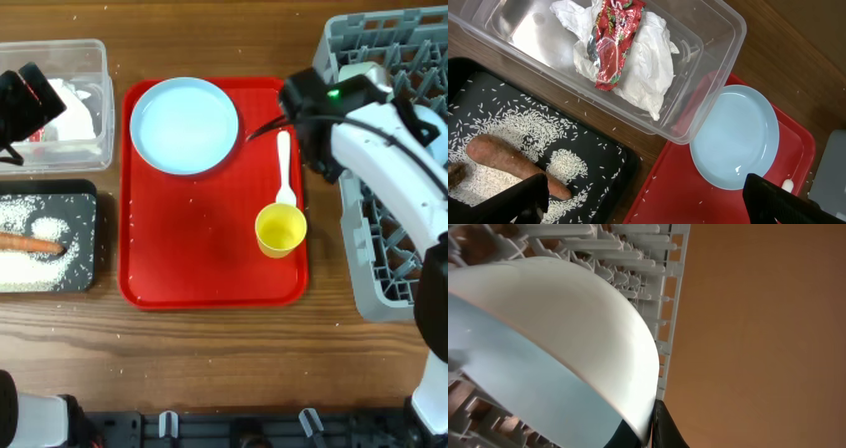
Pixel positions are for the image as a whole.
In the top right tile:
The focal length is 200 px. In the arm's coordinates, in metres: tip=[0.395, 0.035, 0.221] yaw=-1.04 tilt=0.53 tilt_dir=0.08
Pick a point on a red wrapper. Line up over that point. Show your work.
Red wrapper: pixel (613, 37)
Spot straight below the gripper: (610, 135)
Error right in the image ≈ -0.002 m
Error up in the image ≈ 0.139 m
Image right, in the arm's axes = (cos(yaw), sin(yaw)) = (cos(-1.04), sin(-1.04)) = (0.506, -0.862)
Image up, in the arm's axes = (-sin(yaw), cos(yaw)) = (0.862, 0.506)
Move = error right · image right + error up · image up = -0.002 · (0.506, -0.862) + 0.139 · (0.862, 0.506) = (0.119, 0.072) m
New position = tip + move = (0.395, 0.035) + (0.119, 0.072) = (0.514, 0.107) m
Length of the move = √(0.119² + 0.072²) = 0.139 m
Lined up before the move (within 0.02 m)? 0.139 ≥ 0.02, so no
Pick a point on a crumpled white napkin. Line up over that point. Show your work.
Crumpled white napkin: pixel (647, 68)
Spot straight below the gripper: (610, 135)
Error right in the image ≈ 0.051 m
Error up in the image ≈ 0.102 m
Image right, in the arm's axes = (cos(yaw), sin(yaw)) = (cos(-1.04), sin(-1.04)) = (0.506, -0.862)
Image up, in the arm's axes = (-sin(yaw), cos(yaw)) = (0.862, 0.506)
Move = error right · image right + error up · image up = 0.051 · (0.506, -0.862) + 0.102 · (0.862, 0.506) = (0.114, 0.008) m
New position = tip + move = (0.395, 0.035) + (0.114, 0.008) = (0.509, 0.043) m
Length of the move = √(0.114² + 0.008²) = 0.114 m
Lined up before the move (within 0.02 m)? 0.114 ≥ 0.02, so no
